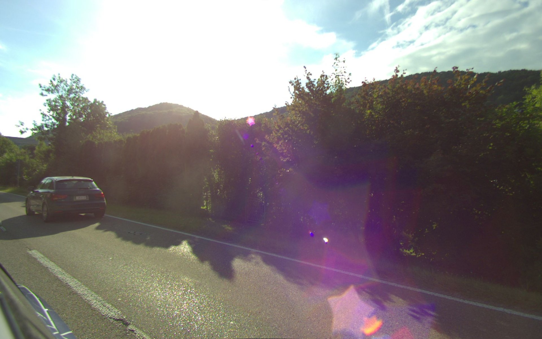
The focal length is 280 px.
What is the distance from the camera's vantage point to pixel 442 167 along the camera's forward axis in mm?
5461

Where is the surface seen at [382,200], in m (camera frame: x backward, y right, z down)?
(-8.22, 3.37, 0.91)

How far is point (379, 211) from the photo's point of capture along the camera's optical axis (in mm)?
8155

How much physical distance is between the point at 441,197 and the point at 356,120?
7.98 feet

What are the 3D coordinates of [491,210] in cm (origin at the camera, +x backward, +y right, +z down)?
(-633, 504, 91)

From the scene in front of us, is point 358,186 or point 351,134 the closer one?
point 358,186

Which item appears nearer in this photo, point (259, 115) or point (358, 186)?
point (358, 186)

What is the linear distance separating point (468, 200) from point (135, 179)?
16.8m

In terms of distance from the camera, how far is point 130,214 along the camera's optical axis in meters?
10.6

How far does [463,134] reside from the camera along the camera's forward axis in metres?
6.39

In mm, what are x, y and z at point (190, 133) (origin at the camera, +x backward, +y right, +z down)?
(-13341, -3587, -1599)

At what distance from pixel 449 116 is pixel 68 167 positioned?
1185 inches

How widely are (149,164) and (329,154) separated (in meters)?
11.3

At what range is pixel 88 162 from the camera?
22.3 m

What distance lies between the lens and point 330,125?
687 cm

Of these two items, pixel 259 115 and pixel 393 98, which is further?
pixel 259 115

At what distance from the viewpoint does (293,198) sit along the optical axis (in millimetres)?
9219

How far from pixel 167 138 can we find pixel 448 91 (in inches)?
477

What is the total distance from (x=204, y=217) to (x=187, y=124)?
4.44 meters

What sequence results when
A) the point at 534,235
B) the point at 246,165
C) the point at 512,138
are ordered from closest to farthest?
1. the point at 534,235
2. the point at 512,138
3. the point at 246,165

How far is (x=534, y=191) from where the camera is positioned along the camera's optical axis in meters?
5.84

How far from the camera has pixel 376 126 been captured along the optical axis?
9015 millimetres

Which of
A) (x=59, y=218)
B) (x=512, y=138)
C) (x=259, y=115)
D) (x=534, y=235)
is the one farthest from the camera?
(x=259, y=115)
